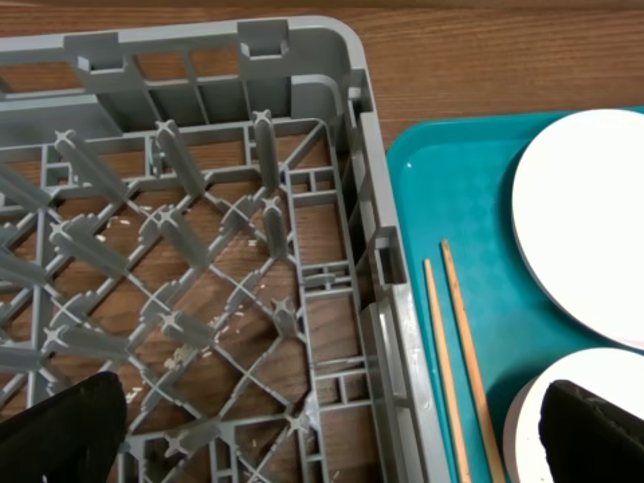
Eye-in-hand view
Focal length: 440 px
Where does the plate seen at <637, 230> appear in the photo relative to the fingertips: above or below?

above

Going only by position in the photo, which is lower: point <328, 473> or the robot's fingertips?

point <328, 473>

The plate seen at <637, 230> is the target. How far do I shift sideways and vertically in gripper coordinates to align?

right by 22.9 cm, down by 6.4 cm

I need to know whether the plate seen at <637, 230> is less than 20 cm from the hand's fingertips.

no

